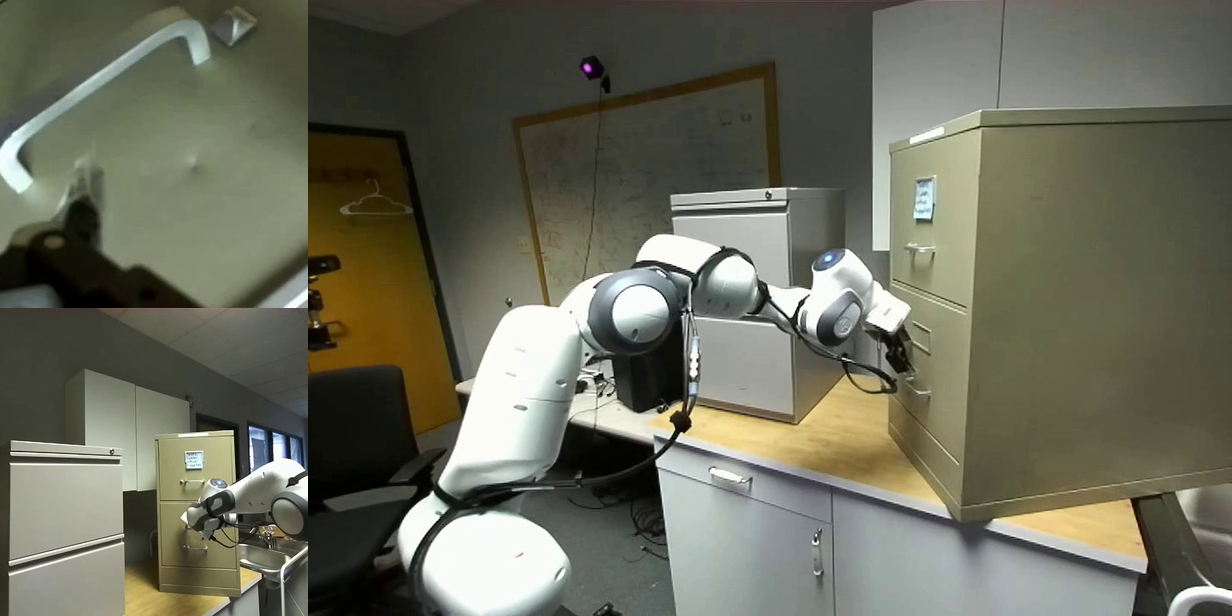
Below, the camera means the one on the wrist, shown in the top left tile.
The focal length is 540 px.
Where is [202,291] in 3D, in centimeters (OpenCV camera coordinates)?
(1.5, 4.2, 16.5)

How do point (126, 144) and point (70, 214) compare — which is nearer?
point (70, 214)

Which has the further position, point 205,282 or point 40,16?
point 40,16

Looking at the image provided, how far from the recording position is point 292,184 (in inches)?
6.95

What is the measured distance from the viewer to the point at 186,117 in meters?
0.20

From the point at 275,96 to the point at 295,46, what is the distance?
2.4cm

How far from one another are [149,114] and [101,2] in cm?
6.4

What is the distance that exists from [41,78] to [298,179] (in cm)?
10.9

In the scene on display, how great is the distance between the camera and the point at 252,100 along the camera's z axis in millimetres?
195

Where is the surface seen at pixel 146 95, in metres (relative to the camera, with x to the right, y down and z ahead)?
(-0.003, -0.022, 0.204)

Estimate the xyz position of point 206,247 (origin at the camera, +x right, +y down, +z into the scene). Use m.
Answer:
(0.016, 0.030, 0.172)

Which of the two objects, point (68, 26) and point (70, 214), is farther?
point (68, 26)

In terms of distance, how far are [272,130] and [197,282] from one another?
2.29 inches

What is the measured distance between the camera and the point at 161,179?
18.6 centimetres

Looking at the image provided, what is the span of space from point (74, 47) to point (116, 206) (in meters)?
0.08

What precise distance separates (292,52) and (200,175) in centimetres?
6.0

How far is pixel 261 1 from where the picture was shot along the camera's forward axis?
0.707 feet

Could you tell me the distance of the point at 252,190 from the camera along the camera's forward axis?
0.585 ft

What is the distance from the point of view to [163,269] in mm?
171

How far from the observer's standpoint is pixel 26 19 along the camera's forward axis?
0.23 meters

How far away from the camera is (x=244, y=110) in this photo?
0.19 meters
